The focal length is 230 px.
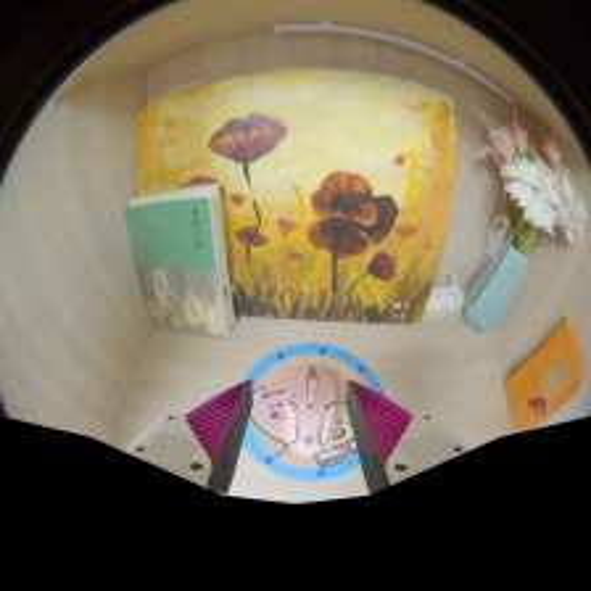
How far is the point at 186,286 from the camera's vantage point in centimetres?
33.3

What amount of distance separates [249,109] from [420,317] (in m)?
0.431

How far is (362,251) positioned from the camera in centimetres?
32.0

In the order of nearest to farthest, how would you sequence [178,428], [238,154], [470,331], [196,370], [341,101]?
1. [178,428]
2. [341,101]
3. [238,154]
4. [196,370]
5. [470,331]

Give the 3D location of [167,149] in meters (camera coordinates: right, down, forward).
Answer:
(-0.196, -0.222, 0.256)

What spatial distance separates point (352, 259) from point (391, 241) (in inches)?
2.56

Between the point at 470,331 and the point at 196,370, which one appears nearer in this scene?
the point at 196,370

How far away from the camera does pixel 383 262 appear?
32.5 cm

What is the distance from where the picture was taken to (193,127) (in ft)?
0.781

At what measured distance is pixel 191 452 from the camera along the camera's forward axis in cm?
6.9

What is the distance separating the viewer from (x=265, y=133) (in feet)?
0.794

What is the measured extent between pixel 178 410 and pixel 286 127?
424 mm

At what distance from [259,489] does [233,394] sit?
0.204 m

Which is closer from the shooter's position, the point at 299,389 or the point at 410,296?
the point at 299,389

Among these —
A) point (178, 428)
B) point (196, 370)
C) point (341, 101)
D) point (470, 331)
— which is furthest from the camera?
point (470, 331)

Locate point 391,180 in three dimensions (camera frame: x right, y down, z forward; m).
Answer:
(0.125, -0.149, 0.257)

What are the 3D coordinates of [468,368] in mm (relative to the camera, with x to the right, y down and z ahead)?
(315, 134, 316)

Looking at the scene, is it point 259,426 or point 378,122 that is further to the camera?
point 259,426

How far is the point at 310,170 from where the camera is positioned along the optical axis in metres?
0.266

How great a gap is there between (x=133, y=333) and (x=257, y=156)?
353 millimetres

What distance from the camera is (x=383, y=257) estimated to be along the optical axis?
1.050 feet

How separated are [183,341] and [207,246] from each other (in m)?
0.190

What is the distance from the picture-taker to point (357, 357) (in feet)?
1.152
